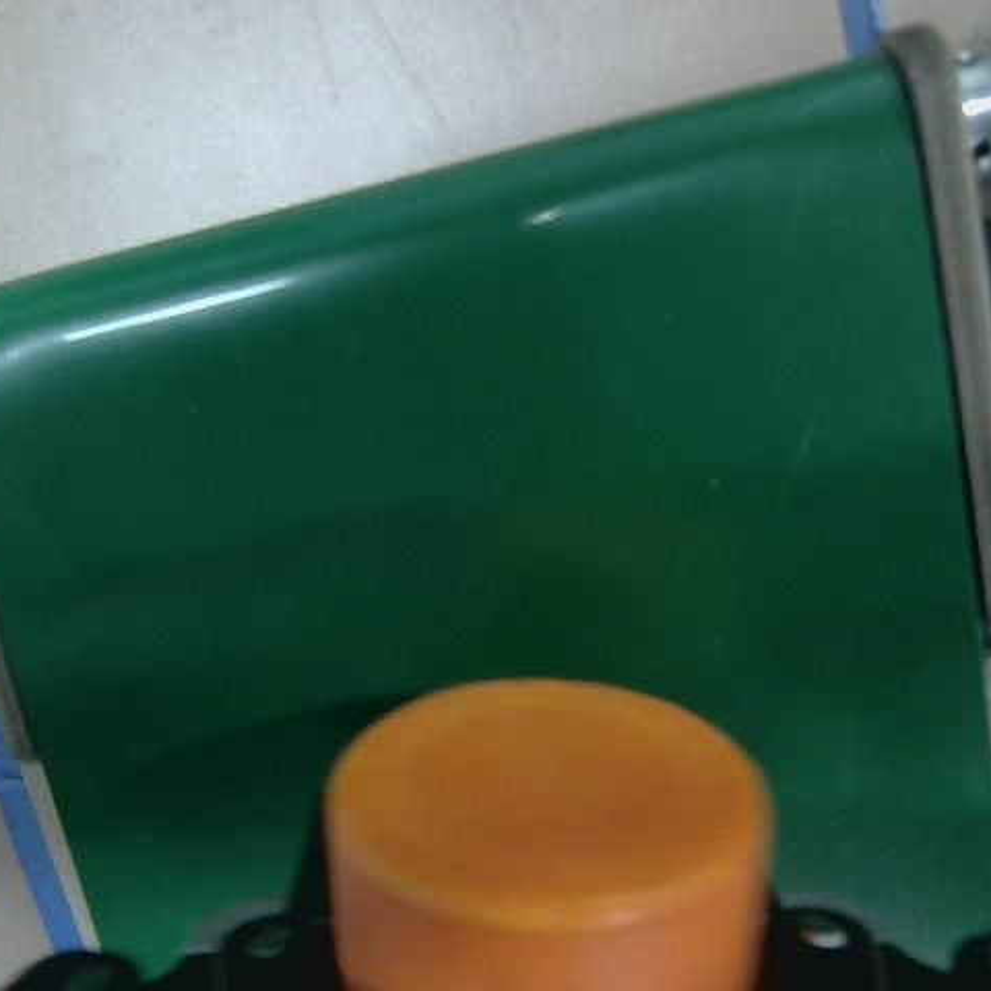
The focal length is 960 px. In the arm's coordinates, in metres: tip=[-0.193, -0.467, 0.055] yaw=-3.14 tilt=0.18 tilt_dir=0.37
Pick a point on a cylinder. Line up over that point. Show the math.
Cylinder: pixel (537, 835)
Spot straight below the gripper: (513, 842)
Offset right in the image ≈ 0.006 m
Offset up in the image ≈ 0.022 m
Image right, in the arm's axes = (cos(yaw), sin(yaw)) = (cos(-3.14), sin(-3.14)) = (-1.000, -0.002)
Image up, in the arm's axes = (-sin(yaw), cos(yaw)) = (0.002, -1.000)
Move = offset right × image right + offset up × image up = 0.006 × (-1.000, -0.002) + 0.022 × (0.002, -1.000) = (-0.006, -0.022) m
Goal = tip + move = (-0.193, -0.467) + (-0.006, -0.022) = (-0.199, -0.489) m
Length of the move = √((-0.006)² + (-0.022)²) = 0.023 m
Already lined up (within 0.02 m)? 0.023 ≥ 0.02, so no
